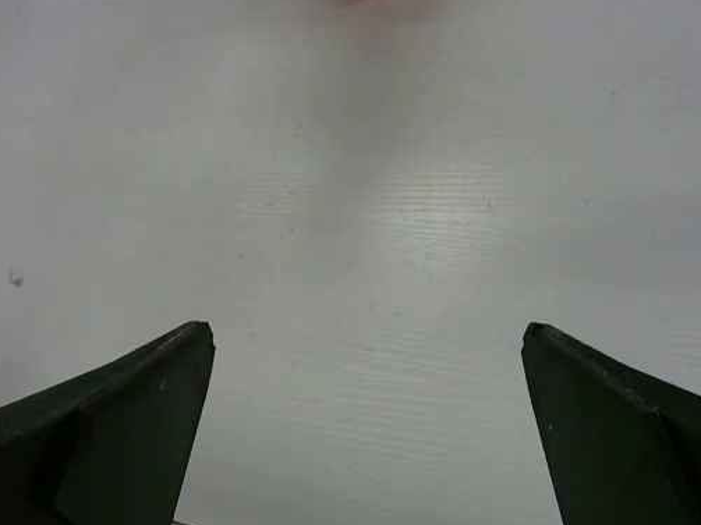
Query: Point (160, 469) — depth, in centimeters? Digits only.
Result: 11.6
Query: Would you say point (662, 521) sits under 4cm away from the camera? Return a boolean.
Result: false
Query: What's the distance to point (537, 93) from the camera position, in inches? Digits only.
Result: 13.1
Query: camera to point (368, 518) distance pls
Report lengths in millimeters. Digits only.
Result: 307
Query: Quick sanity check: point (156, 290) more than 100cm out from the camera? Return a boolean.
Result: false
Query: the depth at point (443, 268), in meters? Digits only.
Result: 0.326
